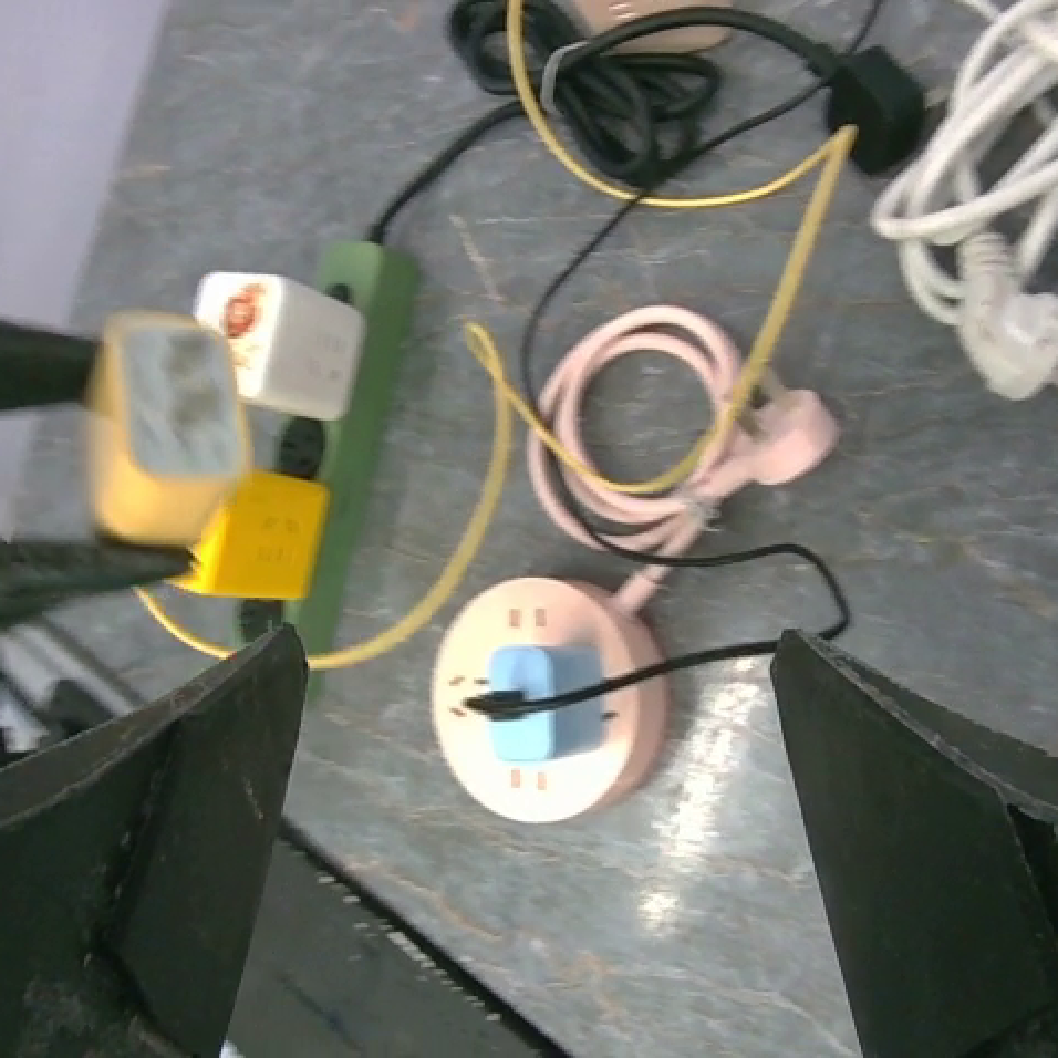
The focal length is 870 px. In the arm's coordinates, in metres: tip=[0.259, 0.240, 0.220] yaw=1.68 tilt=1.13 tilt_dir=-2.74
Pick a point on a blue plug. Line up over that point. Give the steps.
Blue plug: pixel (523, 669)
Spot straight below the gripper: (836, 665)
Offset right in the image ≈ -0.094 m
Offset up in the image ≈ 0.000 m
Image right, in the arm's axes = (cos(yaw), sin(yaw)) = (cos(1.68), sin(1.68)) = (-0.109, 0.994)
Image up, in the arm's axes = (-sin(yaw), cos(yaw)) = (-0.994, -0.109)
Move = offset right × image right + offset up × image up = -0.094 × (-0.109, 0.994) + 0.000 × (-0.994, -0.109) = (0.010, -0.093) m
New position = tip + move = (0.259, 0.240) + (0.010, -0.093) = (0.269, 0.147) m
Length of the move = √(0.010² + (-0.093)²) = 0.094 m
Lined up already (within 0.02 m)? 0.094 ≥ 0.02, so no
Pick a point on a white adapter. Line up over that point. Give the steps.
White adapter: pixel (297, 339)
Spot straight below the gripper: (836, 665)
Offset right in the image ≈ -0.213 m
Offset up in the image ≈ 0.151 m
Image right, in the arm's axes = (cos(yaw), sin(yaw)) = (cos(1.68), sin(1.68)) = (-0.109, 0.994)
Image up, in the arm's axes = (-sin(yaw), cos(yaw)) = (-0.994, -0.109)
Move = offset right × image right + offset up × image up = -0.213 × (-0.109, 0.994) + 0.151 × (-0.994, -0.109) = (-0.127, -0.228) m
New position = tip + move = (0.259, 0.240) + (-0.127, -0.228) = (0.132, 0.012) m
Length of the move = √((-0.127)² + (-0.228)²) = 0.261 m
Lined up already (within 0.02 m)? 0.261 ≥ 0.02, so no
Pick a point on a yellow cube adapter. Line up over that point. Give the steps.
Yellow cube adapter: pixel (169, 437)
Spot straight below the gripper: (836, 665)
Offset right in the image ≈ -0.079 m
Offset up in the image ≈ 0.046 m
Image right, in the arm's axes = (cos(yaw), sin(yaw)) = (cos(1.68), sin(1.68)) = (-0.109, 0.994)
Image up, in the arm's axes = (-sin(yaw), cos(yaw)) = (-0.994, -0.109)
Move = offset right × image right + offset up × image up = -0.079 × (-0.109, 0.994) + 0.046 × (-0.994, -0.109) = (-0.037, -0.084) m
New position = tip + move = (0.259, 0.240) + (-0.037, -0.084) = (0.222, 0.156) m
Length of the move = √((-0.037)² + (-0.084)²) = 0.092 m
Lined up already (within 0.02 m)? 0.092 ≥ 0.02, so no
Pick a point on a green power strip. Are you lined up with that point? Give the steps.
Green power strip: pixel (381, 277)
Spot straight below the gripper: (836, 665)
Offset right in the image ≈ -0.205 m
Offset up in the image ≈ 0.197 m
Image right, in the arm's axes = (cos(yaw), sin(yaw)) = (cos(1.68), sin(1.68)) = (-0.109, 0.994)
Image up, in the arm's axes = (-sin(yaw), cos(yaw)) = (-0.994, -0.109)
Move = offset right × image right + offset up × image up = -0.205 × (-0.109, 0.994) + 0.197 × (-0.994, -0.109) = (-0.173, -0.225) m
New position = tip + move = (0.259, 0.240) + (-0.173, -0.225) = (0.086, 0.015) m
Length of the move = √((-0.173)² + (-0.225)²) = 0.284 m
Lined up (within 0.02 m)? 0.284 ≥ 0.02, so no
